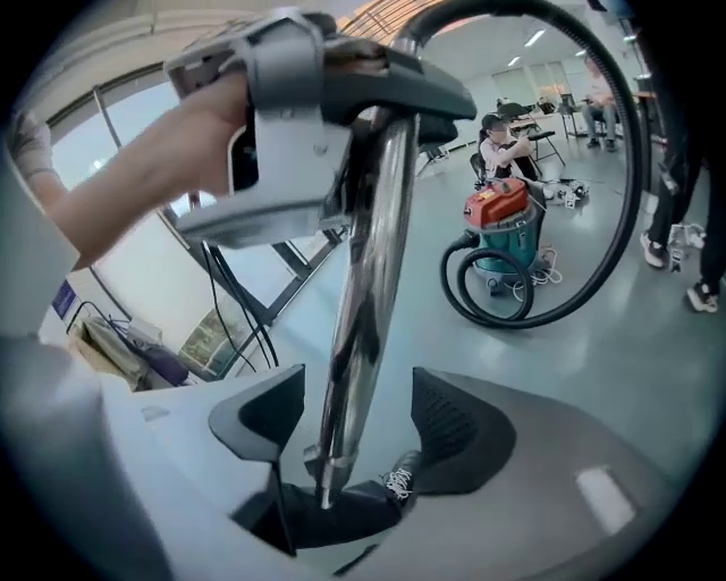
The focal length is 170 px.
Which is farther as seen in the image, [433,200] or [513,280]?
[433,200]

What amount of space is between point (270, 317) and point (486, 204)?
212.1cm

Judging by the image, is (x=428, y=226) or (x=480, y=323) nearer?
(x=480, y=323)

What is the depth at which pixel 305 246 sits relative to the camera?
2.31 metres

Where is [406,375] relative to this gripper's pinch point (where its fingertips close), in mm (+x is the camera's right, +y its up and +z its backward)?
(221, -345, -590)

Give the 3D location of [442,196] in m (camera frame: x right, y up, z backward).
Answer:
(1.095, 1.131, -1.960)

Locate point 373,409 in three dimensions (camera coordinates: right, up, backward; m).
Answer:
(0.069, -0.542, -0.658)

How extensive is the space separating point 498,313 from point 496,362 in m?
0.23

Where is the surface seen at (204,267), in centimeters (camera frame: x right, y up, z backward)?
(-154.0, 17.5, -140.4)

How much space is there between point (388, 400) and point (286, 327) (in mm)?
1300

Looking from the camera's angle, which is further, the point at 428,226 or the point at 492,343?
the point at 428,226

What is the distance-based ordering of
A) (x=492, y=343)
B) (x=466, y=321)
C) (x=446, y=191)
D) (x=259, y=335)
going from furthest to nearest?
1. (x=446, y=191)
2. (x=259, y=335)
3. (x=466, y=321)
4. (x=492, y=343)

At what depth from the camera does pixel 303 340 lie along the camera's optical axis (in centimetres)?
131.5

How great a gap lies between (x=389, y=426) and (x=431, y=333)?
0.45 meters

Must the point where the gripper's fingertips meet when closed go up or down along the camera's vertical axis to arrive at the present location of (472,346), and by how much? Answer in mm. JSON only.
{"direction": "down", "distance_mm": 203}

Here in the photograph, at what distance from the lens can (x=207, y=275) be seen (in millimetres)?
1438

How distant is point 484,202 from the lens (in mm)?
536

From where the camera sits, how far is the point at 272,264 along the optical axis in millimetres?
1978

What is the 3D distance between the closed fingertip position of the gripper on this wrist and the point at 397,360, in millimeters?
763

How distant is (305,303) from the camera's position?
1790mm

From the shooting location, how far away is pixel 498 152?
0.94 metres

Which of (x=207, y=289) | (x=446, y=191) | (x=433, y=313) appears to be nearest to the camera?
(x=433, y=313)

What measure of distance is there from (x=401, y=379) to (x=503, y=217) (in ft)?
2.56

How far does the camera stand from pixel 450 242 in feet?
3.96

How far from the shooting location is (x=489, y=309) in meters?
0.68

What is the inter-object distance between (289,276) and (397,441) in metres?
2.04

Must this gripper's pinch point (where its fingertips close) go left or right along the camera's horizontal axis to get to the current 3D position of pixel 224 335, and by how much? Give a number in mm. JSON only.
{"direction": "left", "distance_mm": 1444}
